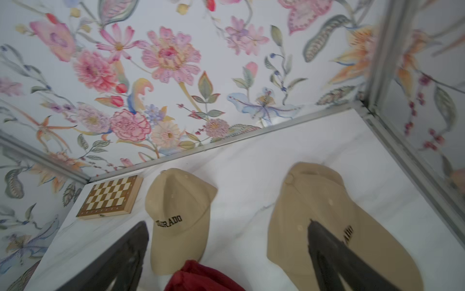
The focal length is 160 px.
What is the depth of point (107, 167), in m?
0.738
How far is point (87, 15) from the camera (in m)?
0.351
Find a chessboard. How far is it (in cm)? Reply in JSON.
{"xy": [110, 200], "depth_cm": 56.7}
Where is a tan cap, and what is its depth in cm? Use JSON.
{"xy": [180, 197], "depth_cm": 40.7}
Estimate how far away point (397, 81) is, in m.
0.399
